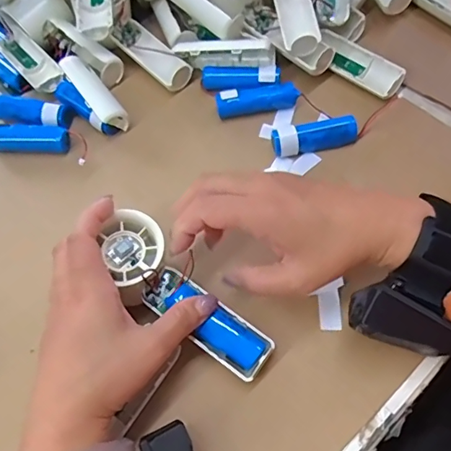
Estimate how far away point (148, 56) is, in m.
0.461
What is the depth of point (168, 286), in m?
0.318
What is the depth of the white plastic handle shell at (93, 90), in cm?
45.5
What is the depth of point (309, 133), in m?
0.404
